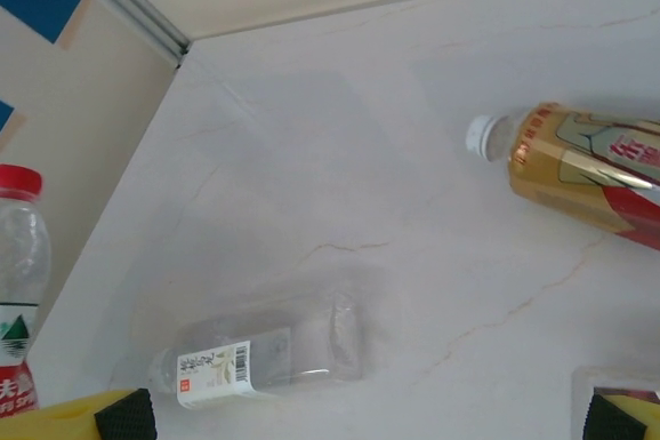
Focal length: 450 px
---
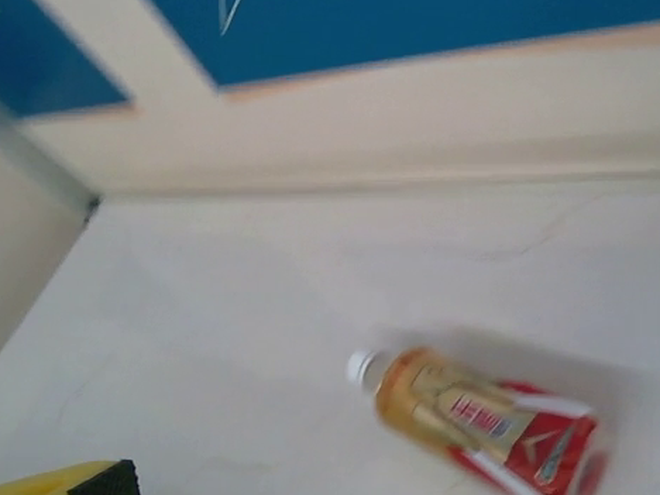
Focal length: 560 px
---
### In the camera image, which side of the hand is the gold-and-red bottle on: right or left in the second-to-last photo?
Right

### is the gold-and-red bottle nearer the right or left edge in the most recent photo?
Right

